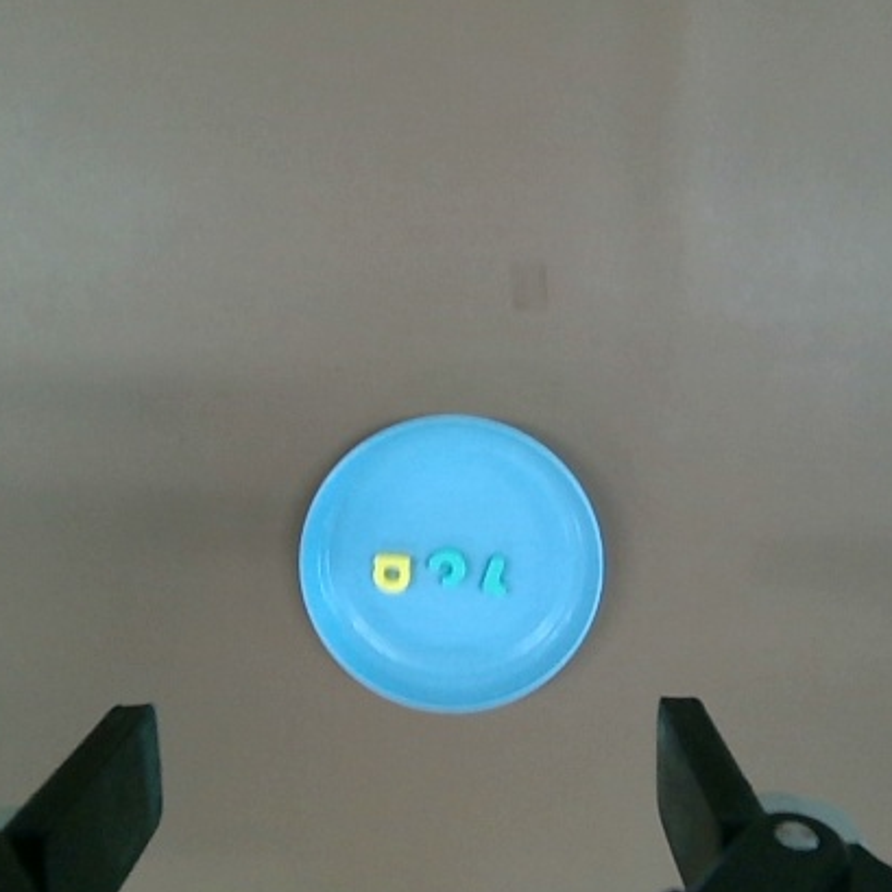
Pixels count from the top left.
Input: How much farther forward along the gripper's axis is the blue plate at (454, 657) than the fingertips? Round it.
Output: 40 cm.
